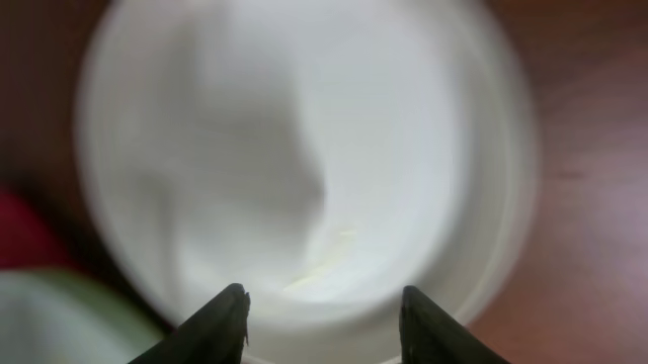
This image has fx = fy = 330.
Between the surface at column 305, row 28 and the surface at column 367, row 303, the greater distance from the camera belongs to the surface at column 367, row 303.
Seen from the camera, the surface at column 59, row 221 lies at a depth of 20.2cm.
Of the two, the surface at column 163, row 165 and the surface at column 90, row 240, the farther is the surface at column 90, row 240.
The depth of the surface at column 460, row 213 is 13.1cm.
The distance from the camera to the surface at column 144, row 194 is 17.8cm.
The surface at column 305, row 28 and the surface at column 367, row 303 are 12.5cm apart.
